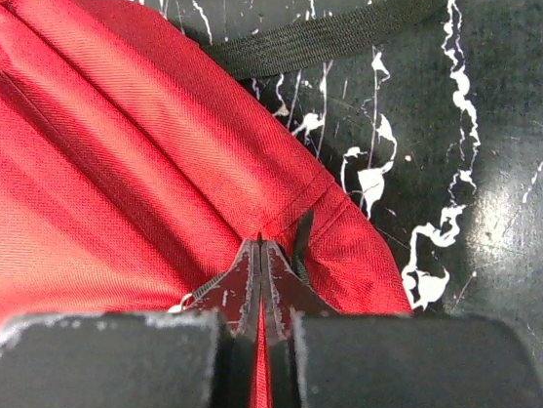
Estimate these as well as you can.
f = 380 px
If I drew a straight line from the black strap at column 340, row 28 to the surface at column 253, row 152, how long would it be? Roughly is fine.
Approximately 0.08 metres.
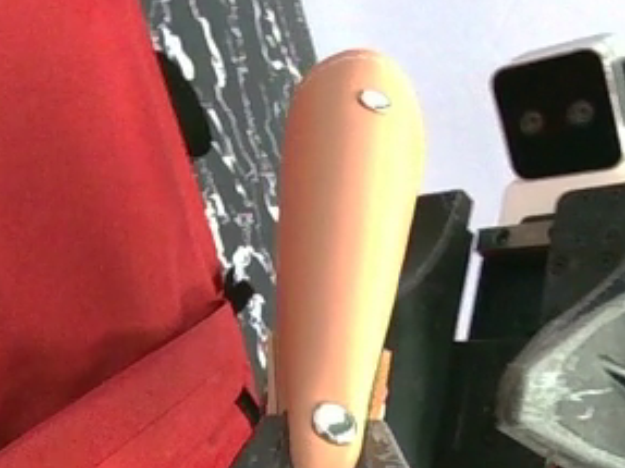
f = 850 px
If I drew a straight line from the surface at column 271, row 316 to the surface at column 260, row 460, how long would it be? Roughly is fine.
Approximately 0.48 metres.
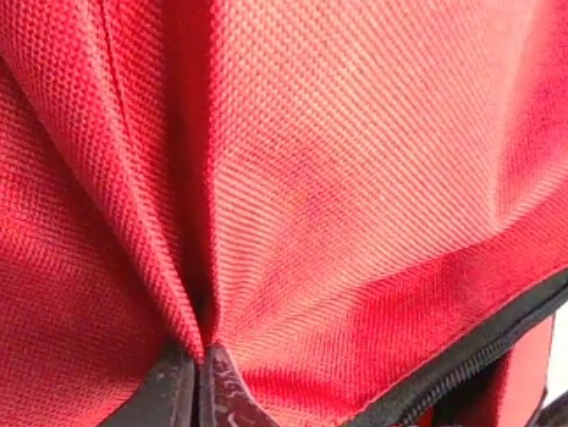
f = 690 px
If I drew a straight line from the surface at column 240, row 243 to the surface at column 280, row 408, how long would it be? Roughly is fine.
Approximately 0.05 metres.
